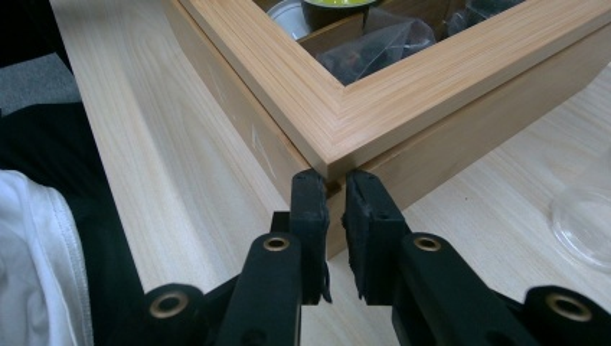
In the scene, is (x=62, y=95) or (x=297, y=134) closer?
(x=297, y=134)

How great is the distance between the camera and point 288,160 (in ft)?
0.39

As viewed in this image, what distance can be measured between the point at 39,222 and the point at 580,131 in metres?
0.37

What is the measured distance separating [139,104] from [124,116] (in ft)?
0.05

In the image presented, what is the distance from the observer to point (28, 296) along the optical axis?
0.19 metres

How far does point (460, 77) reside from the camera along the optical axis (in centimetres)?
9.8

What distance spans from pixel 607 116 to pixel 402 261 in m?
0.24

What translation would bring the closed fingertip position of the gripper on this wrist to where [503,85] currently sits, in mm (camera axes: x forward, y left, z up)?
(11, -70, 41)

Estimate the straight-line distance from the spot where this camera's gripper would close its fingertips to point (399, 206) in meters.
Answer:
0.08

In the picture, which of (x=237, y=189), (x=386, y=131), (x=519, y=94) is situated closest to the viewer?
(x=386, y=131)

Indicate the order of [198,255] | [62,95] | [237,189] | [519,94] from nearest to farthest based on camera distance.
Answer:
1. [519,94]
2. [198,255]
3. [237,189]
4. [62,95]

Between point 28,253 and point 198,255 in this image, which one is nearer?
point 198,255

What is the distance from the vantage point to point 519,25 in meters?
0.12

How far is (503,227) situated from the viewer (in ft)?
0.58

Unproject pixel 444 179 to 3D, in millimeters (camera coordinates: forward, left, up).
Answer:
(187, -84, -4)

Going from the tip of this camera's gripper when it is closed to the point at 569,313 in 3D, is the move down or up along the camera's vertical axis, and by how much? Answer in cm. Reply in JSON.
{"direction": "down", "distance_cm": 1.7}

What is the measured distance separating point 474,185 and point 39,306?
0.27 m

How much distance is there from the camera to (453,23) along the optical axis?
198 millimetres

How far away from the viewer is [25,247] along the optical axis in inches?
8.14

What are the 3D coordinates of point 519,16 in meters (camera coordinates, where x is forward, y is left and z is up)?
(0.122, -0.084, 0.061)

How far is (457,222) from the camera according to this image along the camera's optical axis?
0.18 meters

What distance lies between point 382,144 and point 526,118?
0.511ft

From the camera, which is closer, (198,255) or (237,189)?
(198,255)

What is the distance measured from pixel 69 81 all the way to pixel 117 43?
121.0 centimetres

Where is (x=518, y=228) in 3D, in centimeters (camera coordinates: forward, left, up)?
(17.5, -12.0, -3.1)

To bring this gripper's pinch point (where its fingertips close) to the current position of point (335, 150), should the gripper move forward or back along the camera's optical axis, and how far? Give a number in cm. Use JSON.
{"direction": "back", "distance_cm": 2.5}

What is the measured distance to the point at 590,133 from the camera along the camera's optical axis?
0.21 meters
